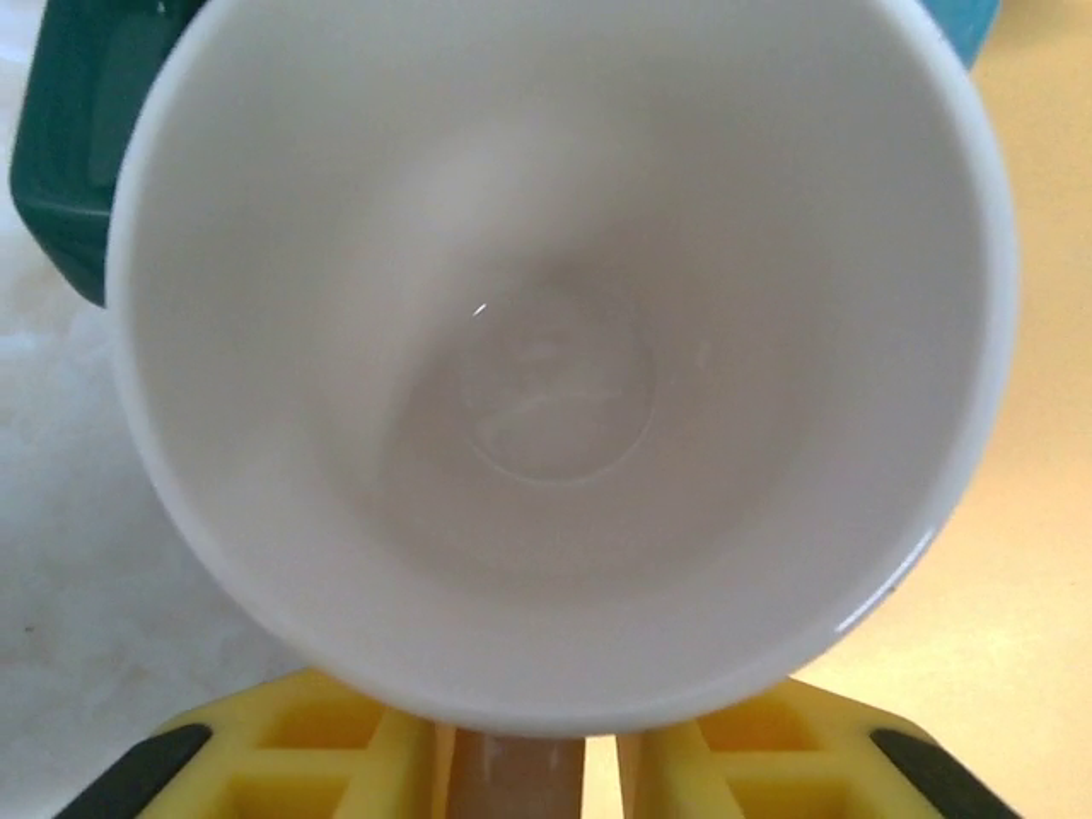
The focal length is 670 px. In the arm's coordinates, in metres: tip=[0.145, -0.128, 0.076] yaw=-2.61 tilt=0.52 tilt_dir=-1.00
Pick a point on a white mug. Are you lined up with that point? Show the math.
White mug: at (563, 333)
Where the gripper would land: (545, 578)
Error right in the picture ~ 0.004 m
Error up in the picture ~ 0.054 m
Picture right, in the arm's axes = (cos(yaw), sin(yaw)) = (cos(-2.61), sin(-2.61)) = (-0.862, -0.507)
Picture up, in the arm's axes = (-sin(yaw), cos(yaw)) = (0.507, -0.862)
Move = error right * picture right + error up * picture up = 0.004 * (-0.862, -0.507) + 0.054 * (0.507, -0.862) = (0.024, -0.049) m
Target = tip + move = (0.145, -0.128) + (0.024, -0.049) = (0.169, -0.177) m
Distance to move = sqrt(0.024**2 + (-0.049)**2) = 0.055 m
Lined up (within 0.02 m)? 0.055 >= 0.02, so no
